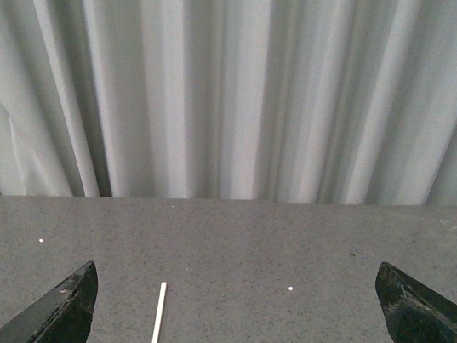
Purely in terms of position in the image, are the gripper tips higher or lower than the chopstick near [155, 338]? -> The gripper tips are higher in the image.
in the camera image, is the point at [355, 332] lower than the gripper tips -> Yes.
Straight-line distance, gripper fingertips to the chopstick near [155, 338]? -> 34.8 cm from the fingertips.
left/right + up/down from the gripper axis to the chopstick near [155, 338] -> It's 6.5 cm left and 28.4 cm down in the gripper's frame.
